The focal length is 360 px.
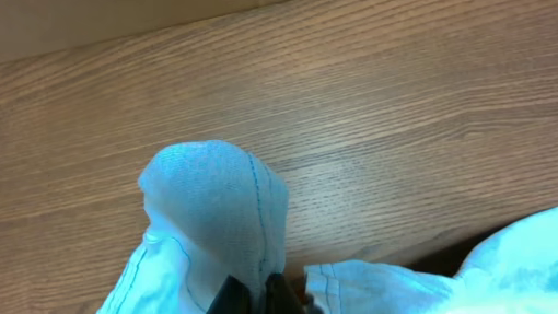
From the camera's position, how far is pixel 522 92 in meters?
0.35

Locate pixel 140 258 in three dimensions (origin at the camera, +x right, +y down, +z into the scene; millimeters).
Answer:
(-125, 92, 313)

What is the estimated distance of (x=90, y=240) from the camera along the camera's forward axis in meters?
0.33

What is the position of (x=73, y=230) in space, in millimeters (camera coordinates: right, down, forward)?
(-196, 70, 326)

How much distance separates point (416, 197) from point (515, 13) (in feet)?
0.70

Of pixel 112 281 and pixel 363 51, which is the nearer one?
pixel 112 281

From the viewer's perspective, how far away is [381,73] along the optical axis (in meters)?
0.36

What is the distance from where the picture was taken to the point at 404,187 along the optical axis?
336 millimetres

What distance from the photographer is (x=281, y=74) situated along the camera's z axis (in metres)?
0.36

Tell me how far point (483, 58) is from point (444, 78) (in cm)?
4.4

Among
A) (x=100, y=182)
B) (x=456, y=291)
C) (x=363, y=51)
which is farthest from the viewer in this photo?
(x=363, y=51)

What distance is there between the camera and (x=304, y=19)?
0.37m

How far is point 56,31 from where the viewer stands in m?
0.32

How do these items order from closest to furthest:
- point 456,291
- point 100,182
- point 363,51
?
point 456,291, point 100,182, point 363,51

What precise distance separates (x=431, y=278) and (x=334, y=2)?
279mm

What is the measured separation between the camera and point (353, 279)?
30.9 cm

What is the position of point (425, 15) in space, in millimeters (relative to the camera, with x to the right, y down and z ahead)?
(147, -142, 368)

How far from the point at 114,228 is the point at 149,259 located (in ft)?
0.16

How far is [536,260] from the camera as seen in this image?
314 mm

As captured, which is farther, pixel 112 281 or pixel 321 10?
pixel 321 10

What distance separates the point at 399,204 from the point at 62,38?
0.36 metres

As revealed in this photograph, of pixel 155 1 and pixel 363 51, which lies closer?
pixel 155 1

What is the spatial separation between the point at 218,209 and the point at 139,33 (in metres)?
0.33
